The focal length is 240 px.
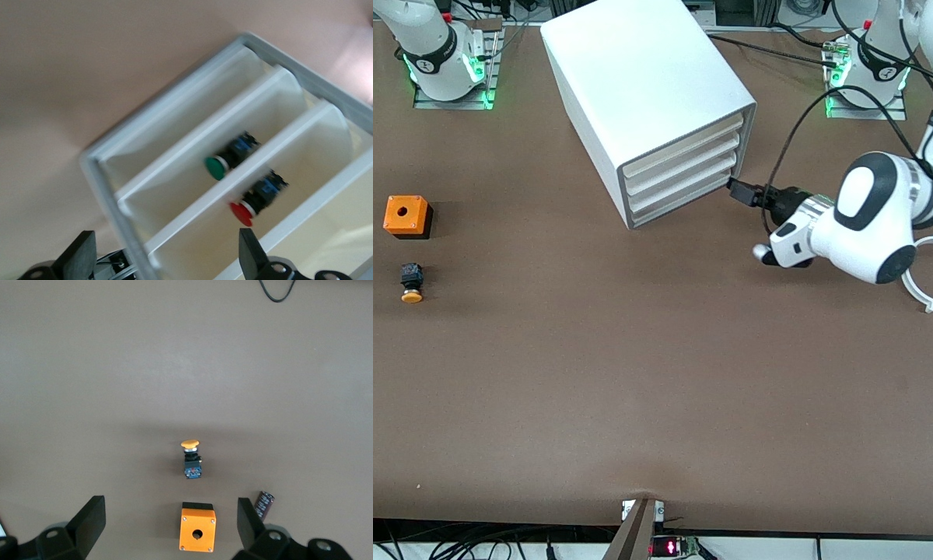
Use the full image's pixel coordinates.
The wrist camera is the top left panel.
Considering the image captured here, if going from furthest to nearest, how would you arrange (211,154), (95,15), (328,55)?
(328,55), (211,154), (95,15)

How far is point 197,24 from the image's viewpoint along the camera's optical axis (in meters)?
0.289

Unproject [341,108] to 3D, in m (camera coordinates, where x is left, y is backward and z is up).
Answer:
(-0.165, -0.259, 0.033)

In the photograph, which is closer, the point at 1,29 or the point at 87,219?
the point at 1,29

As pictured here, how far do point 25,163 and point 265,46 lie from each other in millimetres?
327

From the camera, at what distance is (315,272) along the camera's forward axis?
1.463 ft

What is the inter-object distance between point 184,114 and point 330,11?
308 millimetres

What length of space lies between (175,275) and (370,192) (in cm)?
27.0

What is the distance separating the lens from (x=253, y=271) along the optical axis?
11.6 cm

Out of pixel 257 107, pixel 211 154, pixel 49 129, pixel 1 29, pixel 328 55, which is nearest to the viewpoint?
pixel 1 29

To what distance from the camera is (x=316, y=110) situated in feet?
0.861

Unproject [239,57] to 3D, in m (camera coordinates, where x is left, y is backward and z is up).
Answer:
(-0.069, -0.321, 0.109)

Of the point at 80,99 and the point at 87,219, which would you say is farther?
the point at 87,219

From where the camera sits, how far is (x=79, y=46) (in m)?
0.231

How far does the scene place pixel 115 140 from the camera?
31.9 cm

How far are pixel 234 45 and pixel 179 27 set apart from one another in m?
0.082

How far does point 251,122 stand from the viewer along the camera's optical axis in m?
0.335

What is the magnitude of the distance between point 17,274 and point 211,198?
1.474 ft

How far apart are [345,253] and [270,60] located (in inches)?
13.46

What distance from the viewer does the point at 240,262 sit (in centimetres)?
14.6

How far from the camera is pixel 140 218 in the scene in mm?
290

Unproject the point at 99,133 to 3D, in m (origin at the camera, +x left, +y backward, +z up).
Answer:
(0.116, -0.324, 0.009)

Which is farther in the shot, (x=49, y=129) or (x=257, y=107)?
(x=257, y=107)
